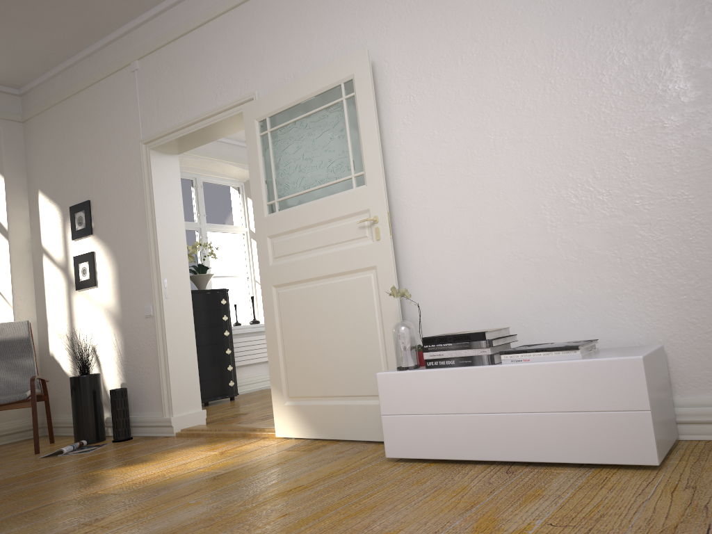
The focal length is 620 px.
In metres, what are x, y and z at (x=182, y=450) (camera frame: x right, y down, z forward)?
(-1.26, 1.16, 3.92)

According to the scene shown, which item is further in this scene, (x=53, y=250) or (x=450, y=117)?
(x=53, y=250)

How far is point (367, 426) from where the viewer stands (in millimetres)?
3416

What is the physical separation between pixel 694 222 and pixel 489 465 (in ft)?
4.48

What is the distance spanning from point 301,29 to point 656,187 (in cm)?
237

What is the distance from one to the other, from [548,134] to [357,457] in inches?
73.2

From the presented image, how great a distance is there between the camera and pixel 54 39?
494cm

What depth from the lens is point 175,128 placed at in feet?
14.9

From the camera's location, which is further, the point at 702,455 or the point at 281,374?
the point at 281,374

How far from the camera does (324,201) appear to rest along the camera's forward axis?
3611mm

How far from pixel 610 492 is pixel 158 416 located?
3543mm

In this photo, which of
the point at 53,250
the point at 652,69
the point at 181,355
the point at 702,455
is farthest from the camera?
the point at 53,250

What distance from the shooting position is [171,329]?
4.66 metres

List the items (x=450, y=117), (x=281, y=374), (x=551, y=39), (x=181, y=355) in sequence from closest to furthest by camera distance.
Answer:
(x=551, y=39), (x=450, y=117), (x=281, y=374), (x=181, y=355)

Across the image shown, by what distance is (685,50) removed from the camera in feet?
8.77

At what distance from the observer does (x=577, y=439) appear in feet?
7.89

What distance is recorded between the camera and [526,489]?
7.30 ft

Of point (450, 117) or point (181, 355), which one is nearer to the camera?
point (450, 117)

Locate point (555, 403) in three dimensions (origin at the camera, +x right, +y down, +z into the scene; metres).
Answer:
(0.70, 0.54, 2.45)

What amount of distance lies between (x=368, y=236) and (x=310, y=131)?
79 cm

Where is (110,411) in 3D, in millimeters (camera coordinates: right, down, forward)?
(-2189, 1171, 5000)

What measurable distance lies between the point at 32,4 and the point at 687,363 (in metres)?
4.79

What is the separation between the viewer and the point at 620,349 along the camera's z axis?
2.65 meters
